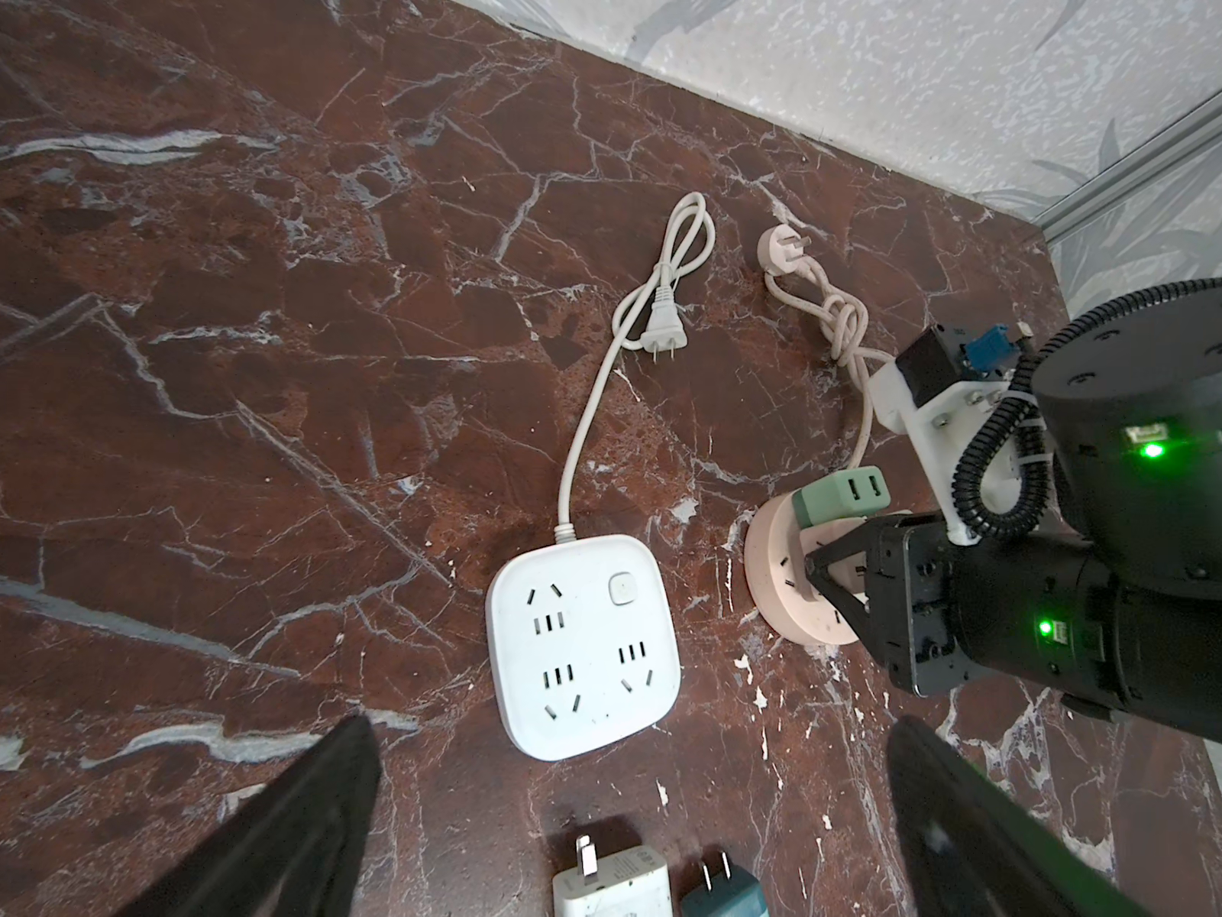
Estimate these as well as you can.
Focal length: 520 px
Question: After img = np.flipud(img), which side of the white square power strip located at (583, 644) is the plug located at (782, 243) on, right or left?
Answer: right

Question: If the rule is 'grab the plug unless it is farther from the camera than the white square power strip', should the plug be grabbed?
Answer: no

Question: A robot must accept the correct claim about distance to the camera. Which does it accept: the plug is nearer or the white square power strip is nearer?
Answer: the white square power strip is nearer

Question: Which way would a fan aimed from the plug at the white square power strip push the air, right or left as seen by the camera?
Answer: left

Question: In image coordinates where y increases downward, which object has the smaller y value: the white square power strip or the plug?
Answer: the plug

